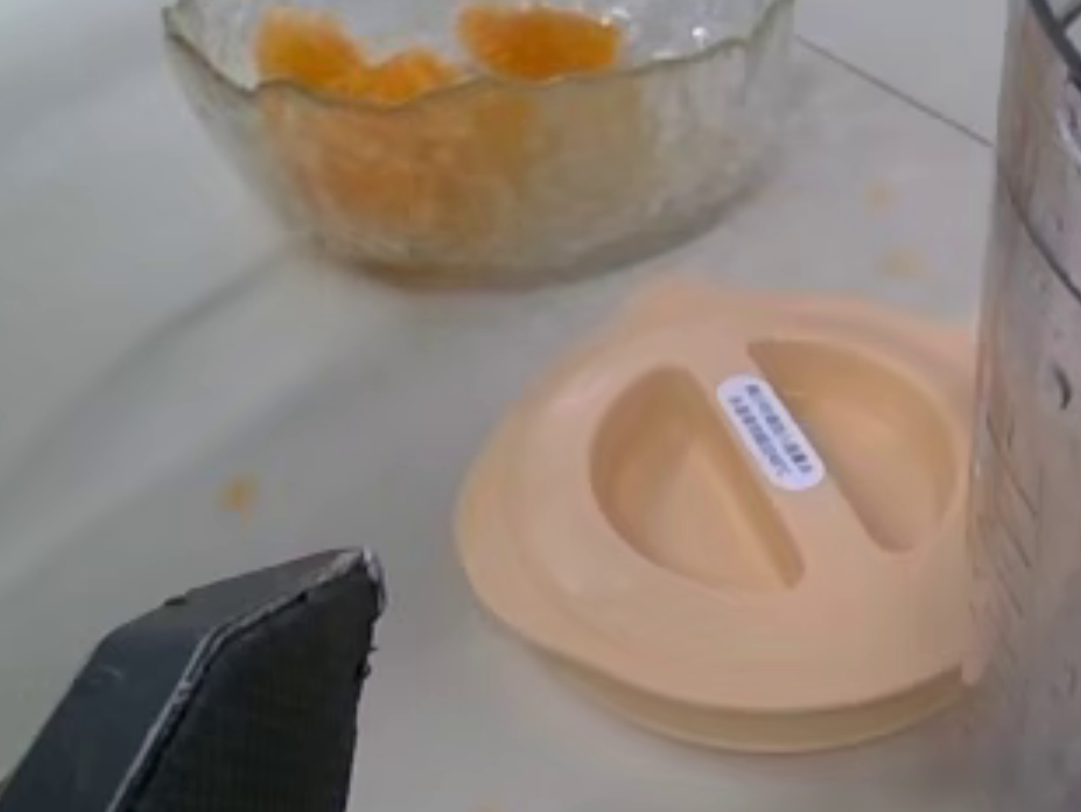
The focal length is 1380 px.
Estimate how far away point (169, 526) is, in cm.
31.8
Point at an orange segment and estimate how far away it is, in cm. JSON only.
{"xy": [523, 40], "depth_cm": 42.7}
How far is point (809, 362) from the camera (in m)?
0.32
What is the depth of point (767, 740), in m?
0.27
